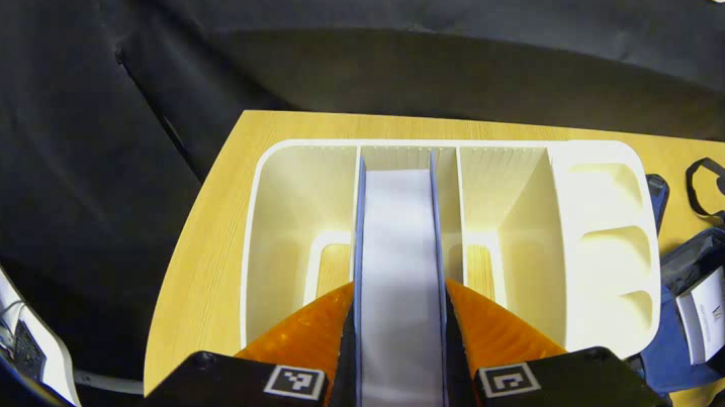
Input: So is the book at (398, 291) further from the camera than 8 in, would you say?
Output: no
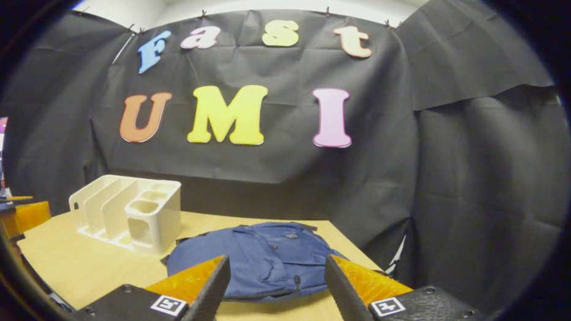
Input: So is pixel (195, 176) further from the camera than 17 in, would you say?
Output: yes
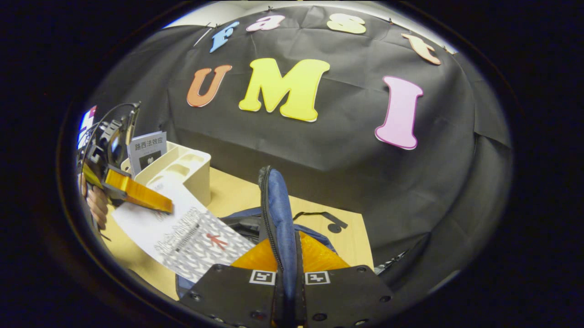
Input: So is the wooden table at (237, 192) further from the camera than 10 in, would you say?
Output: yes
